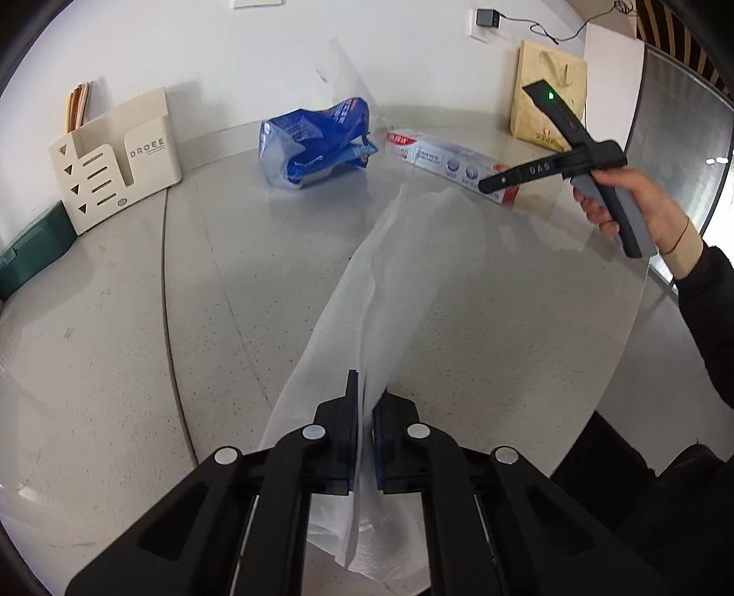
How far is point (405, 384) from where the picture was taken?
0.147 metres

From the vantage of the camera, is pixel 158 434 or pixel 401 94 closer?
pixel 158 434

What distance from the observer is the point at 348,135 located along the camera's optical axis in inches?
10.12

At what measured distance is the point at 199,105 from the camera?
13.05 inches

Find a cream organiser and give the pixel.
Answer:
[114,161]

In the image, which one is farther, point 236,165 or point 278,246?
point 236,165

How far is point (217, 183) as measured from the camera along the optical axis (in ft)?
1.087

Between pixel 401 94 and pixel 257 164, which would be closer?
pixel 257 164

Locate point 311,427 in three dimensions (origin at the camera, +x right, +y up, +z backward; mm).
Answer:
(-17, -37, -80)

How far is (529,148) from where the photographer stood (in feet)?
1.949

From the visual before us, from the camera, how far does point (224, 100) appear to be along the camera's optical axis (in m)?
0.351

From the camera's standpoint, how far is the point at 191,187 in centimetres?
33.0

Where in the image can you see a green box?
(32,252)

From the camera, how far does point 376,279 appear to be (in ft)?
0.653

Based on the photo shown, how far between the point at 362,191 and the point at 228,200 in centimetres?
16.0

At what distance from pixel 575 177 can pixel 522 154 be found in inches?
16.31

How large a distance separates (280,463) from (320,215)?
9.28 inches

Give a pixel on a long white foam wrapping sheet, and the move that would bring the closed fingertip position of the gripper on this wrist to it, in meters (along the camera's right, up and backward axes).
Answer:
(403, 294), offset (0.026, 0.043, -0.061)

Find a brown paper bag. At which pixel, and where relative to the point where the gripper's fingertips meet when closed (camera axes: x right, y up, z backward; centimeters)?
(533, 114), offset (50.5, 61.2, -46.3)

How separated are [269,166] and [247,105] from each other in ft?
0.892

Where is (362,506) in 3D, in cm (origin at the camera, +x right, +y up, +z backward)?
(-0.1, -8.9, -10.3)
